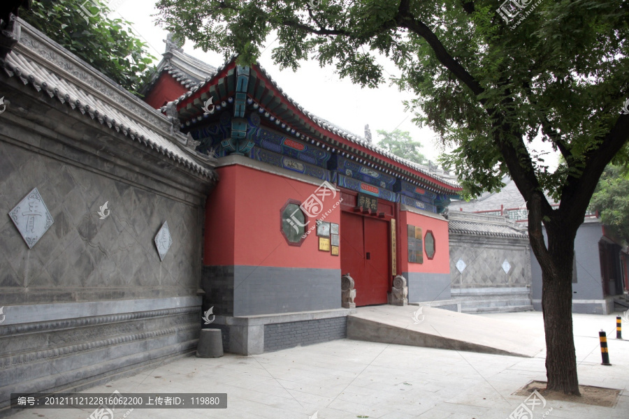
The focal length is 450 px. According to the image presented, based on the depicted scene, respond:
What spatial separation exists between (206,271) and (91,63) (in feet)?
21.7

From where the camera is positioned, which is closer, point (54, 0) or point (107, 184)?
point (107, 184)

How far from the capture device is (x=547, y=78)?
196 inches

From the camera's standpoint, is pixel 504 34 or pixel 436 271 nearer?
pixel 504 34

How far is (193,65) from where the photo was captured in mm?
9273

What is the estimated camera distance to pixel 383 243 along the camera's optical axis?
37.5ft

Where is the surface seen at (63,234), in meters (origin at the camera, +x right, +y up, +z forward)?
(-2.58, -0.26, 4.59)

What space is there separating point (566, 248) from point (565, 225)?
255 millimetres

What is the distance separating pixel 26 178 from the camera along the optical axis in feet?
13.8

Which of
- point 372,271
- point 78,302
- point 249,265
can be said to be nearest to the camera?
point 78,302

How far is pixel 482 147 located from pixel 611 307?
15.9 meters

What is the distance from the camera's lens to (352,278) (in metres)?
9.99

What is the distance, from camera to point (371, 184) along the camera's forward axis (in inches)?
428

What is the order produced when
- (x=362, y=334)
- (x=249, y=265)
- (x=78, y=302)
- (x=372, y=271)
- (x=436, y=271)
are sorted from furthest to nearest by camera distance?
(x=436, y=271) → (x=372, y=271) → (x=362, y=334) → (x=249, y=265) → (x=78, y=302)

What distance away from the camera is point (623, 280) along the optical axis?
23.8 metres

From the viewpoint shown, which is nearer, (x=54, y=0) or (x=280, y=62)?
(x=280, y=62)

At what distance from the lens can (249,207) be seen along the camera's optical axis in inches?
289

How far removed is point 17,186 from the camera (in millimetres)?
4105

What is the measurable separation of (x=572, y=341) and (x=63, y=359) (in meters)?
5.27

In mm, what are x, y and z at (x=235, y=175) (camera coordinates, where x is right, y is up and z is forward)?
(-1281, 547, 7203)

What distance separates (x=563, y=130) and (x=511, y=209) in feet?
56.3

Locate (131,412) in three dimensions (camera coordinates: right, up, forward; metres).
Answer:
(-1.61, -1.79, 3.94)

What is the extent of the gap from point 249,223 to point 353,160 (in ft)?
11.3
